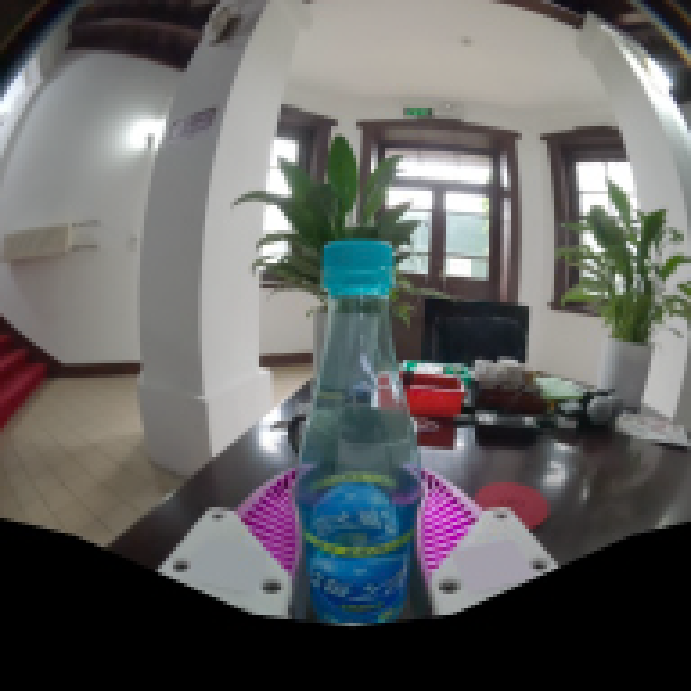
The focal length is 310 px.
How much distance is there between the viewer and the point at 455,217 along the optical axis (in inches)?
134.45

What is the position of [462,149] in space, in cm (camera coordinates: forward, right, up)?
(321.0, 146.6, 248.5)

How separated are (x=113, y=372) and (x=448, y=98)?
4.842 m

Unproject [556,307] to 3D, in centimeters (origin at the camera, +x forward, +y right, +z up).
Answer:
(280.7, 225.4, 39.8)

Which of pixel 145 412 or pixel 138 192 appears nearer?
pixel 145 412

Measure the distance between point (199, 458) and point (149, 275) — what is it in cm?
86.2

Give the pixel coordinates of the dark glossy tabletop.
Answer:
(617, 473)

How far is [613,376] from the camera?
0.524m

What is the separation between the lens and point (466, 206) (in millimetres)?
3351

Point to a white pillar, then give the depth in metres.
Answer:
[210, 192], 1.067 metres

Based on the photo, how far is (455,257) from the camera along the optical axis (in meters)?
3.495

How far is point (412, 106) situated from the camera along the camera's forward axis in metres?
2.955

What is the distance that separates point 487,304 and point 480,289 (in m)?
2.608

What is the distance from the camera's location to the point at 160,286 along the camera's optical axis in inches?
46.73

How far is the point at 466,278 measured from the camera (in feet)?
11.481

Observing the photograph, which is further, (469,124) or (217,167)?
(469,124)

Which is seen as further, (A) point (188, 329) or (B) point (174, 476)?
(B) point (174, 476)

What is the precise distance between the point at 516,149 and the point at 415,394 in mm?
3736

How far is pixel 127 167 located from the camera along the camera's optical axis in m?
2.131
